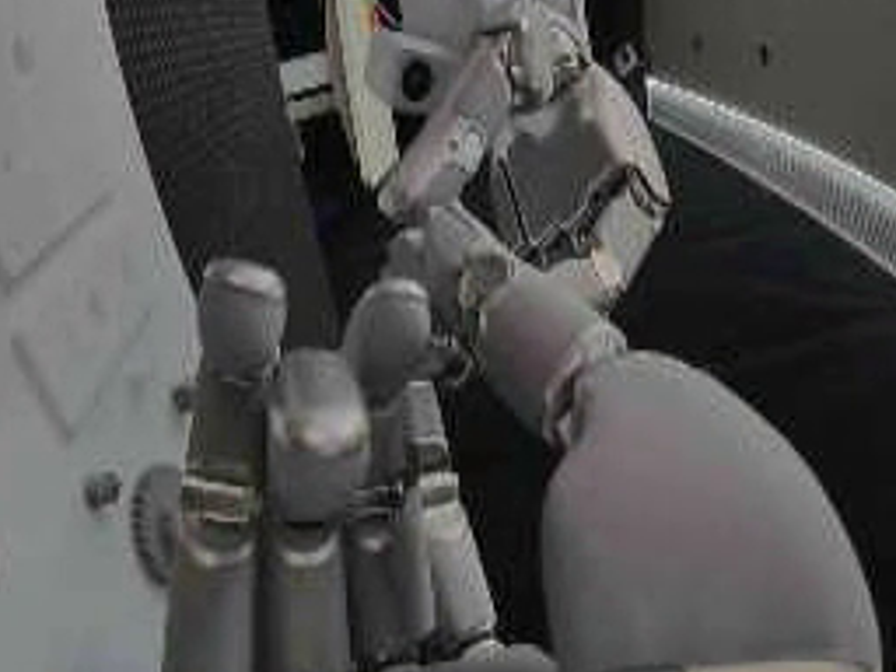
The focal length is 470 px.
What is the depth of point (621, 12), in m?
1.933
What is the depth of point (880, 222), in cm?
114.8
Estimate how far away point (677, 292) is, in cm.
122.7
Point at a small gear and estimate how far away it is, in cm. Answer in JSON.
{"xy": [155, 502], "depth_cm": 21.4}
